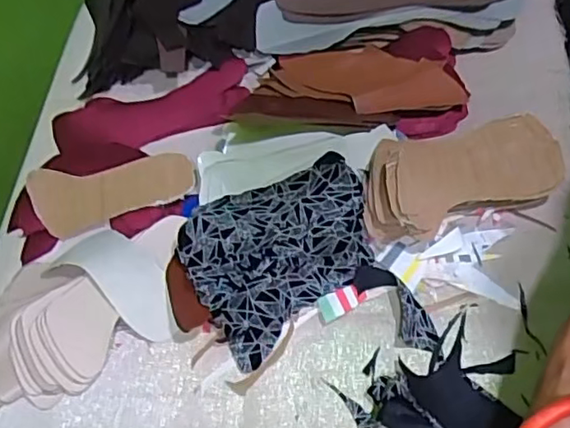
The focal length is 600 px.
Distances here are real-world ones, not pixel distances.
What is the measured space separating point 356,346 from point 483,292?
0.13m

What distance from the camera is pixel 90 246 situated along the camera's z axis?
0.59 m

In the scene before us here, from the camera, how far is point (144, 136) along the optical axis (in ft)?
2.19

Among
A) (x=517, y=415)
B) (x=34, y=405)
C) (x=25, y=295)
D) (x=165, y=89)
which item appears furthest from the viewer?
(x=165, y=89)

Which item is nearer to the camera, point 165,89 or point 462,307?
point 462,307

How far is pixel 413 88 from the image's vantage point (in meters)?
0.63

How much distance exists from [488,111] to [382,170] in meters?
0.16

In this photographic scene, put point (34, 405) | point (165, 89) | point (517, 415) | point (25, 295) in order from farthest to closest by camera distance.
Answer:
1. point (165, 89)
2. point (25, 295)
3. point (34, 405)
4. point (517, 415)

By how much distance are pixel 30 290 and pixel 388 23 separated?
1.558 ft

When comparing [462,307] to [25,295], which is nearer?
[462,307]

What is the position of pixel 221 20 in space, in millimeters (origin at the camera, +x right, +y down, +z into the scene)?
(-71, -216, 676)

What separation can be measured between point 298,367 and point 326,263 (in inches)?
3.80

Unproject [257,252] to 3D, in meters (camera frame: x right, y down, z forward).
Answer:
(-0.024, 0.034, 0.534)

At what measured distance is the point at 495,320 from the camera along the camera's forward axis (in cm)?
52.2

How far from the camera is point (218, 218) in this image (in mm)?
553

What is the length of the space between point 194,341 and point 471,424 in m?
0.25

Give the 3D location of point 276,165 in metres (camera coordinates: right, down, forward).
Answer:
(-0.008, -0.049, 0.597)

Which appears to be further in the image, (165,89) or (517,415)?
(165,89)

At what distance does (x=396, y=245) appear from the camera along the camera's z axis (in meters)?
0.56

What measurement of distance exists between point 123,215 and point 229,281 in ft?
0.49

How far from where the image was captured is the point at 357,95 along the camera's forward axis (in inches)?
24.44

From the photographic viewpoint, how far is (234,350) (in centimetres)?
53.1

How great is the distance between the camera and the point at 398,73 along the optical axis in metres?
0.64
